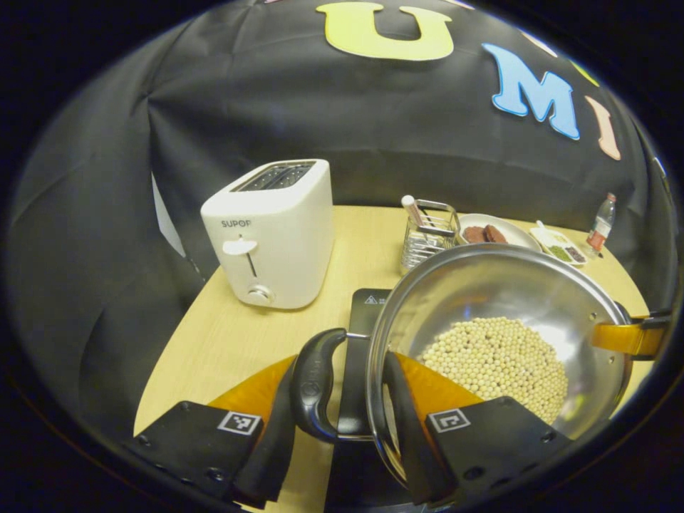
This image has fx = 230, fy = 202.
depth at point <268, 117>: 42.1 centimetres
foreground pick, point <202, 254> vs point <465, 159>: point <465, 159>
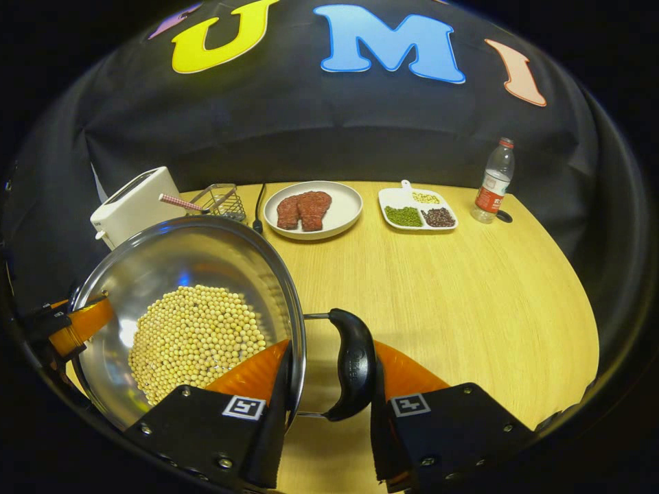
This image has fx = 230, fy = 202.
depth at point <313, 119>: 43.9 centimetres
foreground pick, point <362, 381> vs point <161, 251>: point <362, 381>
